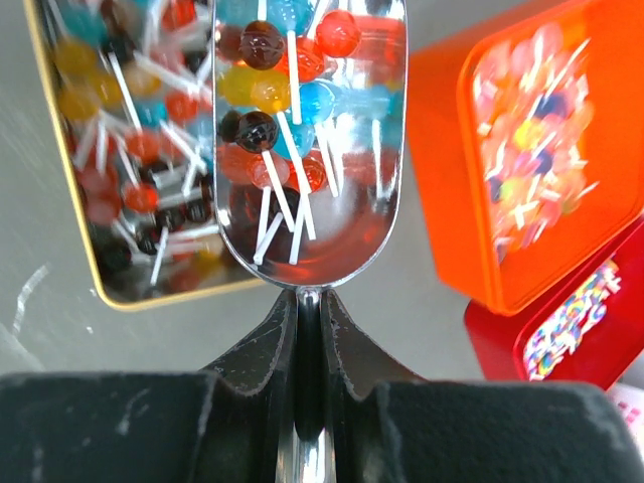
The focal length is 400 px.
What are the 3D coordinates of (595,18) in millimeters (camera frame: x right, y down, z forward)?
(204, -169, 291)

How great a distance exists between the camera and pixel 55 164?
17.5cm

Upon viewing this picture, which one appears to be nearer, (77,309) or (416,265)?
(77,309)

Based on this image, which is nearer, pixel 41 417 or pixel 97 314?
pixel 41 417

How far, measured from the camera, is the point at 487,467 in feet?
0.097

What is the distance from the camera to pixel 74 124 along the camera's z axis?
16.2 centimetres

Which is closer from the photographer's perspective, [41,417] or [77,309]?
[41,417]

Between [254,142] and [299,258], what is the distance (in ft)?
0.135

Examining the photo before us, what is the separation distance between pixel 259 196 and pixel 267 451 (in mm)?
96

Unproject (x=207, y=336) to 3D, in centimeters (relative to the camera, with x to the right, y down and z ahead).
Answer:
(-6.9, 5.5, 23.7)

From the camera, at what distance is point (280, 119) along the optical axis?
0.423 ft

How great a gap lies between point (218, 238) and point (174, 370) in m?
0.090

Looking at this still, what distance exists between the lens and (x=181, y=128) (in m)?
0.181

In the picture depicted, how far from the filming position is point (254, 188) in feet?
0.437

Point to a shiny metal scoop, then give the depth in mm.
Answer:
(347, 258), 137 mm

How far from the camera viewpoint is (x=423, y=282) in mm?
312

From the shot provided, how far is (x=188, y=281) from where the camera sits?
203 millimetres

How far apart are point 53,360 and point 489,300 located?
26.5 centimetres
